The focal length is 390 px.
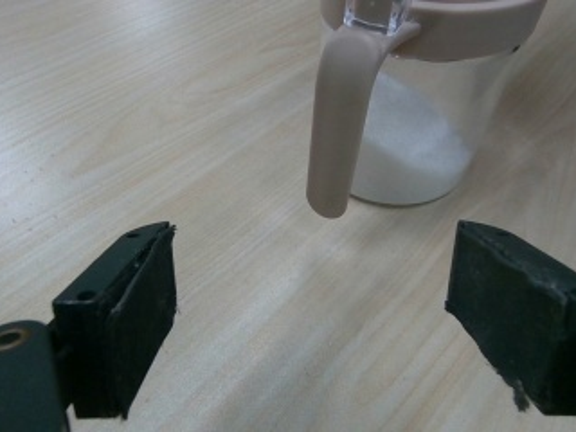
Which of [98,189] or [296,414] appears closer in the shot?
[296,414]

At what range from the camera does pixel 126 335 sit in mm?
71

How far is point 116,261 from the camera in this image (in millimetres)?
78

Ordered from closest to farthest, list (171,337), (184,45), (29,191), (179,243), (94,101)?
(171,337) → (179,243) → (29,191) → (94,101) → (184,45)

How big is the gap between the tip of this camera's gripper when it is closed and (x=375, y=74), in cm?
5.2

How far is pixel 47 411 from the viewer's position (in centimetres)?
5.0

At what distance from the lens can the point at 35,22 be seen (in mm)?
326

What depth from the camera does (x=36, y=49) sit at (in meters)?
0.296

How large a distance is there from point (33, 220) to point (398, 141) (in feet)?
0.573

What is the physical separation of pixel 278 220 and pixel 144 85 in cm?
15.0

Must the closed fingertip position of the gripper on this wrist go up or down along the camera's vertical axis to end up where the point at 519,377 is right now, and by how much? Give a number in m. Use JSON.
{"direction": "down", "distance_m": 0.023}

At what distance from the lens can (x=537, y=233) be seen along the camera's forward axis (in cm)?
17.8

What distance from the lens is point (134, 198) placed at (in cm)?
19.5

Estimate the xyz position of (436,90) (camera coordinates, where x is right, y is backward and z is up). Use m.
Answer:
(0.055, -0.145, 0.046)

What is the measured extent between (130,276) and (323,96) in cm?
7.9

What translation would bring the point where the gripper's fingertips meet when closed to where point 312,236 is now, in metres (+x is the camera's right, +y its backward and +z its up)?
(0.003, -0.066, -0.002)

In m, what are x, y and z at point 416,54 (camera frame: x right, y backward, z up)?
(0.042, -0.127, 0.052)

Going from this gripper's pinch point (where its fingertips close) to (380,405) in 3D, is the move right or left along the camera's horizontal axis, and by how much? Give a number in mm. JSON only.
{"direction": "right", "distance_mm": 24}

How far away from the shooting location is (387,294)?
160 mm

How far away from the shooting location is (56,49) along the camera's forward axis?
29.6cm

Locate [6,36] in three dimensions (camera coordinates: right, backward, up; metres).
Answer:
(-0.228, -0.310, 0.145)

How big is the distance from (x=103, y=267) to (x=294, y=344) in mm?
90

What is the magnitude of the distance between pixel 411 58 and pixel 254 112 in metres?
0.127

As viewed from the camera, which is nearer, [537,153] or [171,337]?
[171,337]

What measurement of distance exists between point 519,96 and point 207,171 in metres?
0.200

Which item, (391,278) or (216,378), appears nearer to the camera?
(216,378)

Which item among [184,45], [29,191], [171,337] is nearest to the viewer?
[171,337]
